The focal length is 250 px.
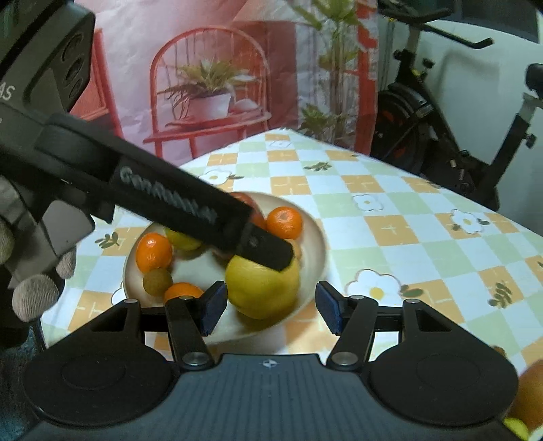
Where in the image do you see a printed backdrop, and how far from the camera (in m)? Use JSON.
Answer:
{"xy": [210, 84], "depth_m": 0.724}

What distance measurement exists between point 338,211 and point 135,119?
72.1cm

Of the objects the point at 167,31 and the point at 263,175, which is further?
the point at 167,31

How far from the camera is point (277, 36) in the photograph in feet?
2.260

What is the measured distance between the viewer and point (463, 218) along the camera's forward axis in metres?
0.277

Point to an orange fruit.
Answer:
[529,393]

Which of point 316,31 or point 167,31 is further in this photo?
point 316,31

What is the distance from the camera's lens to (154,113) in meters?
0.708

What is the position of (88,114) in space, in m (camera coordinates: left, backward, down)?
(0.580, -0.606, -0.348)

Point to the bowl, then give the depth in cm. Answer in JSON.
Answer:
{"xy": [315, 244], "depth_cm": 23.4}

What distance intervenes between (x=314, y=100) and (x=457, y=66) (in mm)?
774

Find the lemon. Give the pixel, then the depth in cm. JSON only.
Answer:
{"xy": [261, 295], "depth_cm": 15.6}

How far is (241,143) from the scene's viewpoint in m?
0.508

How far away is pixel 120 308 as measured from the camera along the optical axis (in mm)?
75

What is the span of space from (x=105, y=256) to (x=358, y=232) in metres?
0.300

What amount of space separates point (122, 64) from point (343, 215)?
771 mm

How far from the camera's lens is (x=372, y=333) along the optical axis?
0.224ft

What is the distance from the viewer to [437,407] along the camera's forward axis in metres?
0.032

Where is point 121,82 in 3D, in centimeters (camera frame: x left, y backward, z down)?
(45.8, -60.2, -43.7)

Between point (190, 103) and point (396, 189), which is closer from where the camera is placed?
point (396, 189)

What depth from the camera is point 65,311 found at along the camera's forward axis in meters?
0.194
